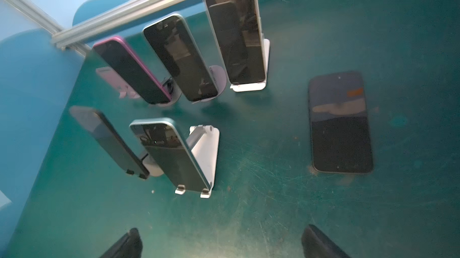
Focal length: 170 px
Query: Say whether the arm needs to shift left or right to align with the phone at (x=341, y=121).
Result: My answer: right.
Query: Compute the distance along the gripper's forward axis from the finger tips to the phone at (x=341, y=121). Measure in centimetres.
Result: Close to 17 centimetres.
